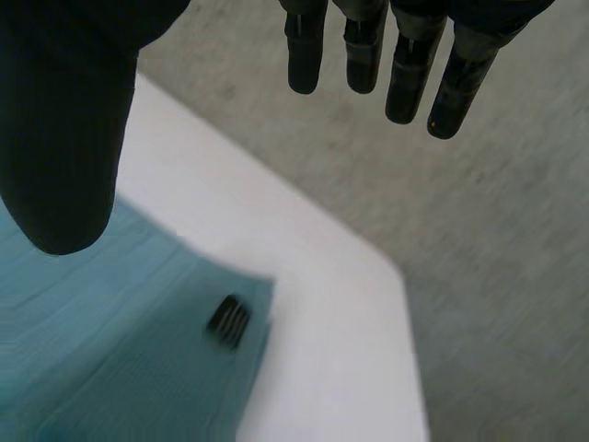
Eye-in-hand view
[INFO] the spot at [388, 231] camera distance: 0.659 meters
[INFO] distance camera to the spot at [388, 203]: 0.641 meters
[INFO] the spot at [520, 216] z-depth: 0.602 meters
[INFO] the spot at [180, 28] distance from lens: 0.611 meters
[INFO] viewer distance to the spot at [373, 183]: 0.635 meters
[INFO] the spot at [537, 244] distance from viewpoint: 0.611 meters
